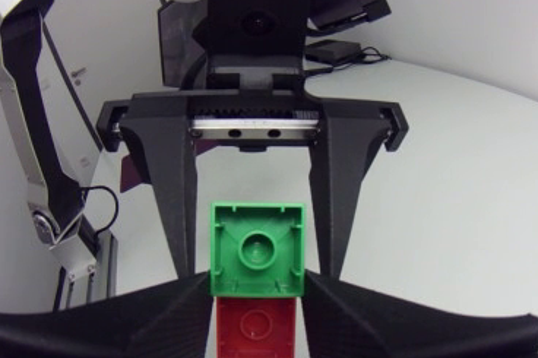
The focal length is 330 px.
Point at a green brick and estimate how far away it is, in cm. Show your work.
Pixel: (256, 230)
Opposite edges: (256, 297), (258, 204)
Size in pixels = √((258 − 256)² + (297 − 204)²) = 93 px
Real size ≈ 3.2 cm
Distance = focal length × real size / size in pixels = 330 × 3.2 / 93 = 11.4 cm
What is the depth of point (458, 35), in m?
0.66
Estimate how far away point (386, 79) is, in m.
0.81
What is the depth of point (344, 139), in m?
0.14
